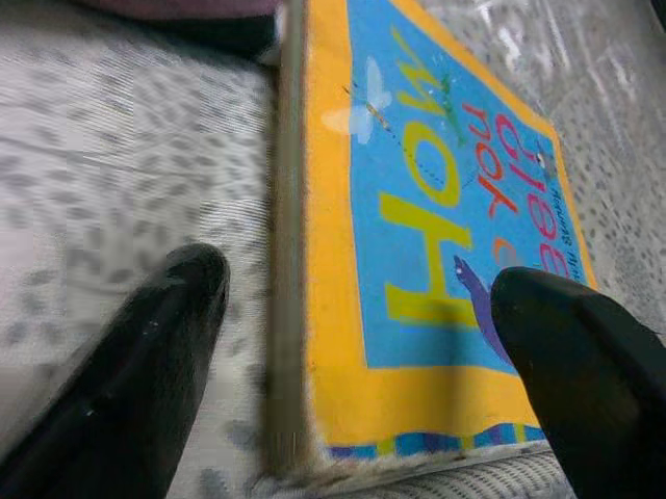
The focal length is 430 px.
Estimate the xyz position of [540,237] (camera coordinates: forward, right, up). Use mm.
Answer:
(178, 87, 4)

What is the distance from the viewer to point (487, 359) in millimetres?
119

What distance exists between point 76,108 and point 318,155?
0.058 m

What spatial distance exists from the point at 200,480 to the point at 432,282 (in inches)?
2.90

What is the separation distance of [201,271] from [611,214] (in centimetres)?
28.2

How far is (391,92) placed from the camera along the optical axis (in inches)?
5.51

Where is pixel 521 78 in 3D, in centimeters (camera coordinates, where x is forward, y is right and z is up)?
(25.8, 11.4, 10.3)

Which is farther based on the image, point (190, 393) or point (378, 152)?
point (378, 152)

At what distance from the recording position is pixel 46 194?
88mm

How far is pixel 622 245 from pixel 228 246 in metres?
0.265

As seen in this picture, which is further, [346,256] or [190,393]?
[346,256]

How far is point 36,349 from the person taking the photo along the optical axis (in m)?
0.076

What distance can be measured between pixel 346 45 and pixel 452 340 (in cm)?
9.5

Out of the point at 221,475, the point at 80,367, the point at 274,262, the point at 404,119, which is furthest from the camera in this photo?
the point at 404,119

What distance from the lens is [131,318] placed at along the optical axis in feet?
0.220

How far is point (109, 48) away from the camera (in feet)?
0.353

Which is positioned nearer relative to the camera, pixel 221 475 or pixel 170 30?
pixel 221 475

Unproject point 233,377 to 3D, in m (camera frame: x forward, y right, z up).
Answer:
(0.093, -0.022, -0.029)

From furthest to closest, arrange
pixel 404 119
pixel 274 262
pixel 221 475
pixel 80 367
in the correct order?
pixel 404 119 → pixel 274 262 → pixel 221 475 → pixel 80 367

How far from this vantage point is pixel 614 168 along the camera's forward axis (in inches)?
12.41

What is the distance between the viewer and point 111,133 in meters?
0.101

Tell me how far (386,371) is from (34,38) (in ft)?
0.365

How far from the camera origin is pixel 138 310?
0.226 ft
